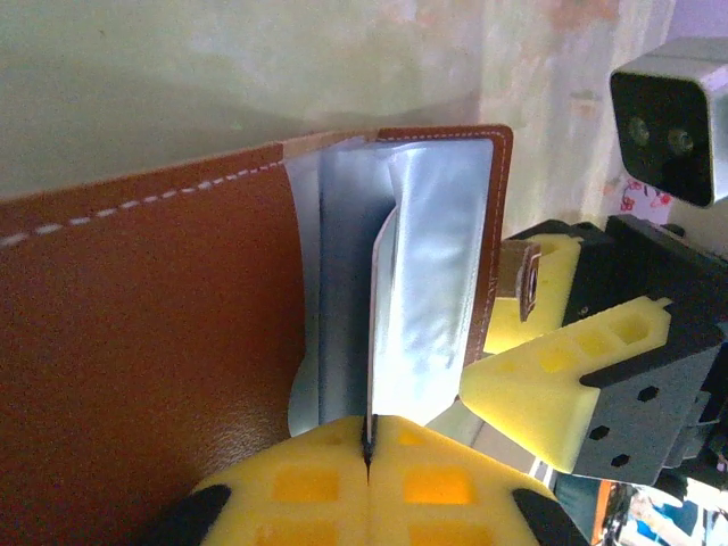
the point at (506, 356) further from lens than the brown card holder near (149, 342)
Yep.
